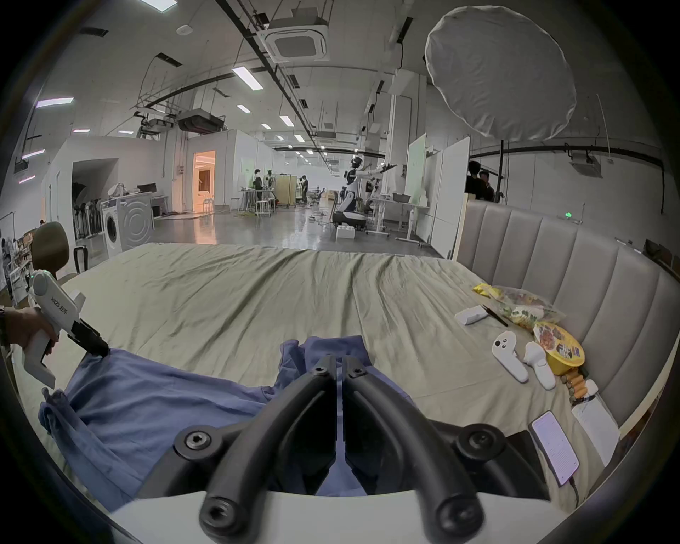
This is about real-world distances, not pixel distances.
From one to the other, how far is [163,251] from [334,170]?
22.443 ft

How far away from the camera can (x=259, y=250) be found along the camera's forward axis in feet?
2.92

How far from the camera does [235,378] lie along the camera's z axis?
27.1cm

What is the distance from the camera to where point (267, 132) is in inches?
244.36

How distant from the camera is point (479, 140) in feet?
17.85

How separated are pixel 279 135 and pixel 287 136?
12.33 inches

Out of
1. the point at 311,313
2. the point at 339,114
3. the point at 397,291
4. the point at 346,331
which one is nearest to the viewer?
the point at 346,331

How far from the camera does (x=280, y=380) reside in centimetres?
28.0

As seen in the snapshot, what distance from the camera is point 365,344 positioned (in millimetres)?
389

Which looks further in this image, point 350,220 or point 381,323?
point 350,220

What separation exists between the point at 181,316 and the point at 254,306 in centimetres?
19.3

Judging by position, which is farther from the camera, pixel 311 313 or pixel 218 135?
pixel 218 135

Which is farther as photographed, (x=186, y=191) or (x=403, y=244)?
(x=186, y=191)

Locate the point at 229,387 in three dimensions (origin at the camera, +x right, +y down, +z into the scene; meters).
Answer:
(-0.173, 0.181, 0.251)

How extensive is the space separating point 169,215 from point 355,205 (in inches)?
249.55

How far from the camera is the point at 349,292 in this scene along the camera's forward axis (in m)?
0.59

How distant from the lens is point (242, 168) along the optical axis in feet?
19.68

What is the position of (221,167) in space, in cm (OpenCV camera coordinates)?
(-411.9, -365.4, 560.2)

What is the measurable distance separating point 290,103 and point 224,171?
10.525 feet

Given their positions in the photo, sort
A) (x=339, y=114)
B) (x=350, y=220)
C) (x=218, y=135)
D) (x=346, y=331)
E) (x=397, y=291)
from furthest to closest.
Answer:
(x=339, y=114) → (x=218, y=135) → (x=350, y=220) → (x=397, y=291) → (x=346, y=331)

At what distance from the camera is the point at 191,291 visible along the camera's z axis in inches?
19.08

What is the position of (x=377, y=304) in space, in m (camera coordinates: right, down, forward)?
(0.100, 0.088, 0.537)

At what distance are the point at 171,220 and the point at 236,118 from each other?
14.148 ft
